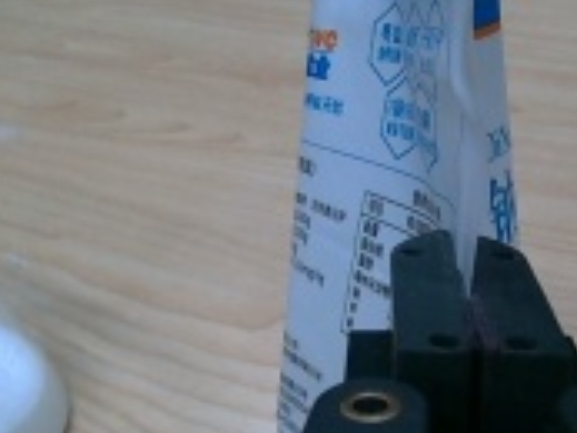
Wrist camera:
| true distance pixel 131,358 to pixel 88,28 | 33.2 cm |
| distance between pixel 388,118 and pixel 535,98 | 26.1 cm |
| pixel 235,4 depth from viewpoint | 52.5 cm |
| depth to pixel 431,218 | 12.3 cm |
